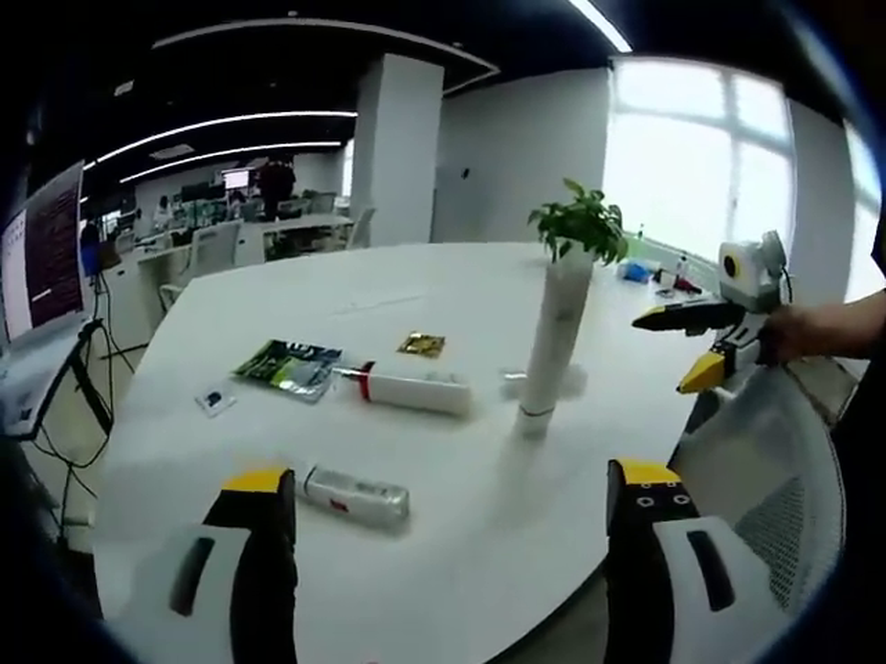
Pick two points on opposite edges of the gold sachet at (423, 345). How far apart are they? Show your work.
Physical size ≈ 6.3 cm
Edges: (403, 342), (441, 348)
Apparent size = √((441 - 403)² + (348 - 342)²) = 38 px
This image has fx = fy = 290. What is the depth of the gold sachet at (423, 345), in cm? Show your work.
Distance = focal length · physical size / apparent size = 290 · 6.3 / 38 = 48.1 cm
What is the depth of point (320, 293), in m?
0.66
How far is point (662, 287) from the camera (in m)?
1.02
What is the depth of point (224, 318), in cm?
50.0
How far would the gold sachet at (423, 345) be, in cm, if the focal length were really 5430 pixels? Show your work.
Distance = focal length · physical size / apparent size = 5430 · 6.3 / 38 = 900.2 cm
